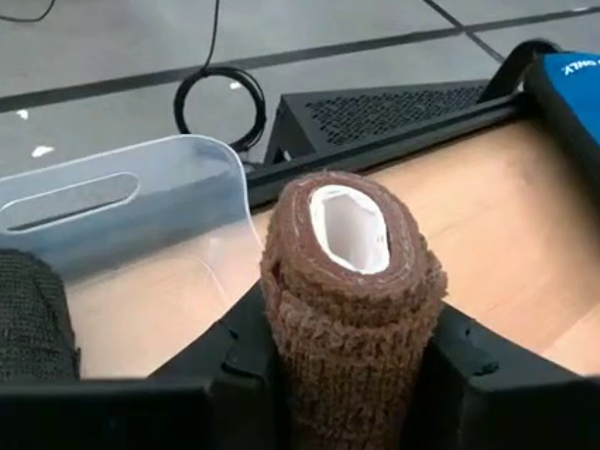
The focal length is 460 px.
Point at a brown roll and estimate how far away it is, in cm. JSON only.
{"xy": [350, 318], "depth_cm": 6.6}
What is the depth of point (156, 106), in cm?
163.2
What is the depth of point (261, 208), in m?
0.288
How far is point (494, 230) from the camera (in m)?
0.328
